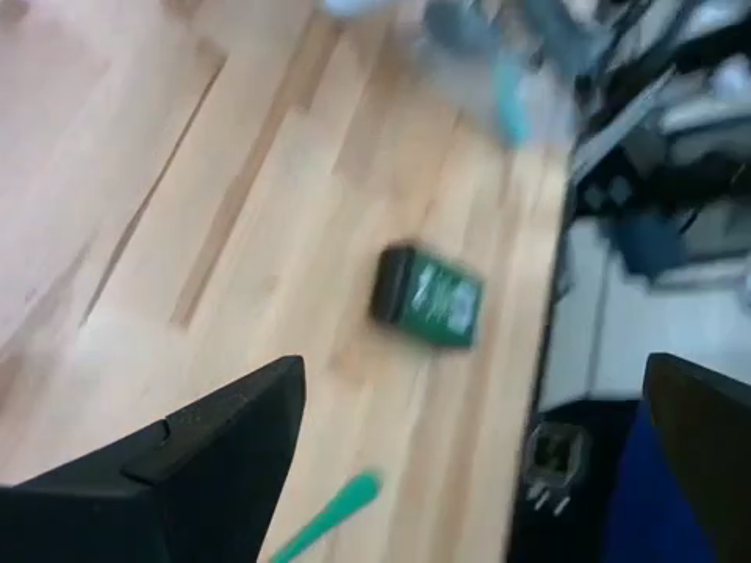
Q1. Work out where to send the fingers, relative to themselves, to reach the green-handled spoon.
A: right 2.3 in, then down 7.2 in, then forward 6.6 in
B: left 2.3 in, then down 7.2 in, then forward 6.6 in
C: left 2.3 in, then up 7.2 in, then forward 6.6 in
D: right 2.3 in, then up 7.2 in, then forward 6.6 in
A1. B

